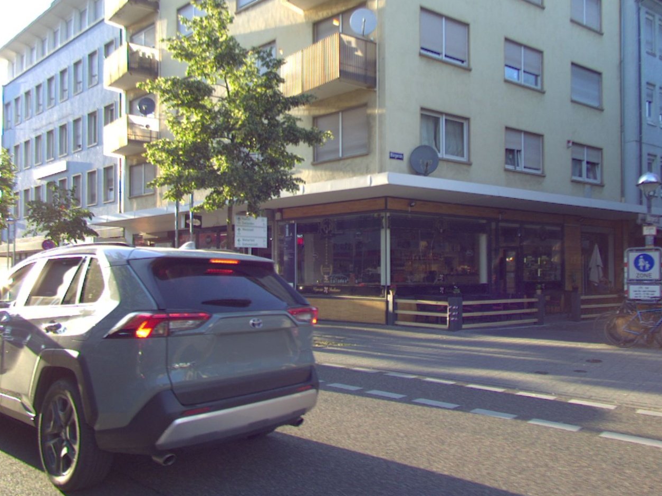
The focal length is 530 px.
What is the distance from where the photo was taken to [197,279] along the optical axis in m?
3.52

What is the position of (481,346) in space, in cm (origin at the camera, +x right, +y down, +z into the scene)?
(328, 210, 1154)

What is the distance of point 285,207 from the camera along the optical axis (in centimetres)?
1748

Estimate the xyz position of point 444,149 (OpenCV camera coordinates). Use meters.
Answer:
(3.57, -3.00, 16.68)

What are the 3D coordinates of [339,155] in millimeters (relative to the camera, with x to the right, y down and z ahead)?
(277, -2807, 16470)

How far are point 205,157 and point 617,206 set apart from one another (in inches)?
564

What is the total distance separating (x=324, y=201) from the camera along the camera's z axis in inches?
639

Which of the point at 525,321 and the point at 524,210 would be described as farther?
the point at 524,210

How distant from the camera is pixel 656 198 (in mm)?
23020

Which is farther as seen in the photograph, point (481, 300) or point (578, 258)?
point (578, 258)

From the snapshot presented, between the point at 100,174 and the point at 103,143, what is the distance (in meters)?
1.51

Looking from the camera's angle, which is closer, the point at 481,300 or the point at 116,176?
the point at 481,300

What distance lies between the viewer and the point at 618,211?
19.4 m

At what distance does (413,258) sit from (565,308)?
6.10m

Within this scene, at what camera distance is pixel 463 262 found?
941 inches

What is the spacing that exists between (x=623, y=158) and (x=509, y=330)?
12568 millimetres

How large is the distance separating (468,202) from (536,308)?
509cm

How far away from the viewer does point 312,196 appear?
15201mm

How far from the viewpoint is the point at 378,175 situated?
13.1 meters

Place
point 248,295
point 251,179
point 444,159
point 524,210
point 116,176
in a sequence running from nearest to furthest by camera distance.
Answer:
point 248,295, point 251,179, point 444,159, point 524,210, point 116,176

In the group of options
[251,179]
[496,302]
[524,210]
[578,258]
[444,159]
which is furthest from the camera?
[578,258]

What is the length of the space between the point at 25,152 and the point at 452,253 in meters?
27.7

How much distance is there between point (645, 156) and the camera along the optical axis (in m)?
22.7
